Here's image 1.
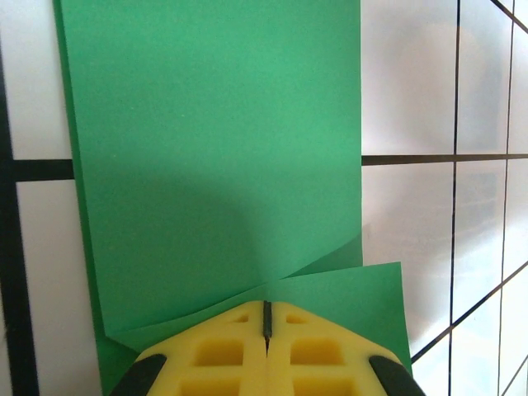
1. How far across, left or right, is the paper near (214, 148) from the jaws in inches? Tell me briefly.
For the paper near (214, 148): 0.5 inches left.
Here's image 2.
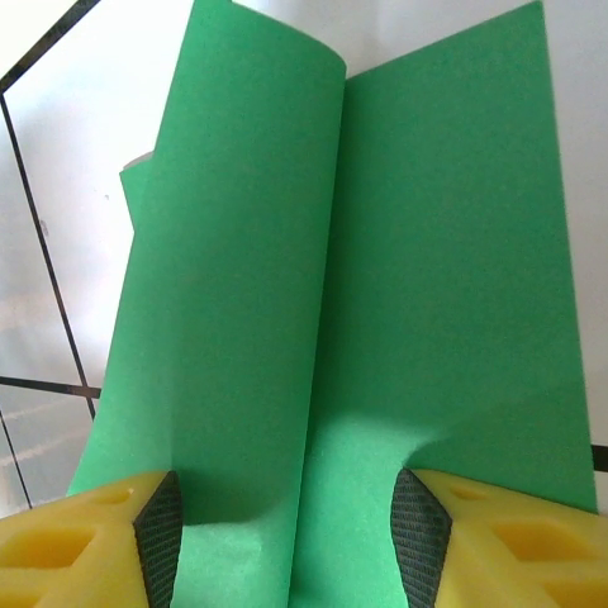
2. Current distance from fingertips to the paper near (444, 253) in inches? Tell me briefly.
About 2.0 inches.
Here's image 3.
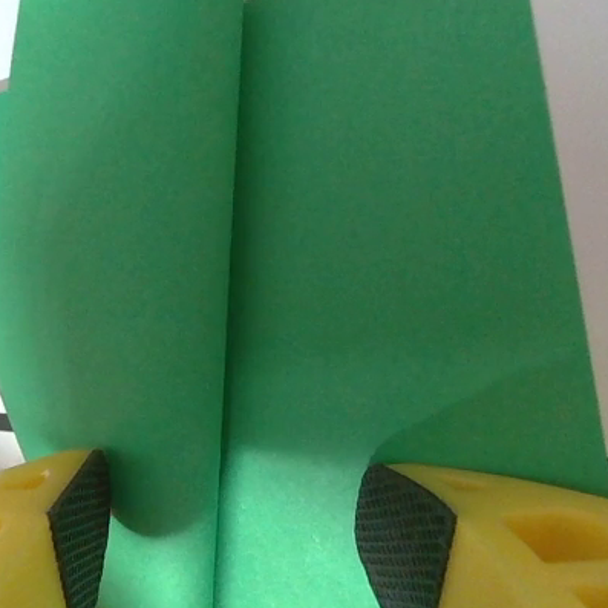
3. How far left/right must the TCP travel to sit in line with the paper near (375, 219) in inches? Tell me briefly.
Probably 0.6 inches right.
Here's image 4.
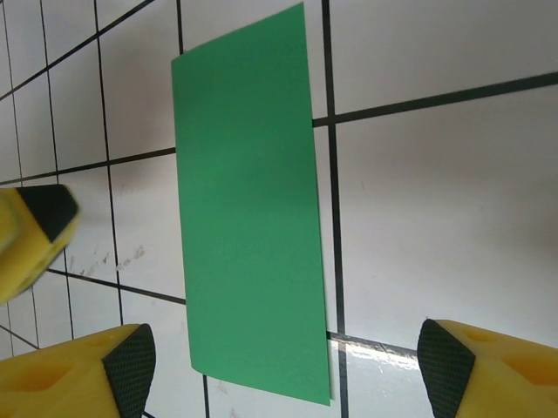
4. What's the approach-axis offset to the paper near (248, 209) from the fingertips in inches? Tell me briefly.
About 4.0 inches, forward only.
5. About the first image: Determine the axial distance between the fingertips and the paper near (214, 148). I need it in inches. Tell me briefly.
It's 0.4 inches.
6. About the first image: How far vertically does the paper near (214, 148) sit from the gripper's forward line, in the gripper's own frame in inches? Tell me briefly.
Target offset 1.8 inches up.
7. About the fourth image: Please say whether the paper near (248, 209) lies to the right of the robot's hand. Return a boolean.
false
